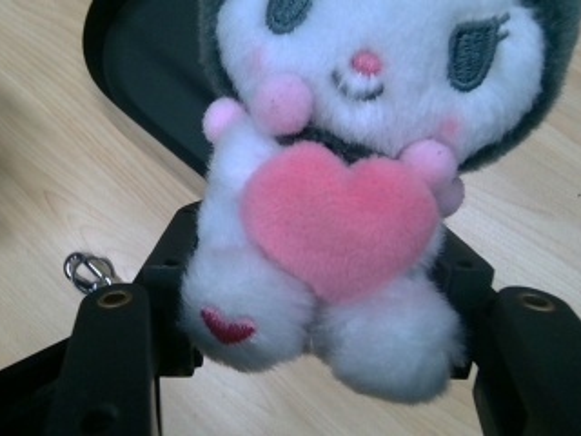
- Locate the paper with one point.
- I can't find the paper in this picture.
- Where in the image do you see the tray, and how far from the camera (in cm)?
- x=146, y=73, 32.0 cm
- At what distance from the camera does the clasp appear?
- It's roughly 29.5 cm from the lens.
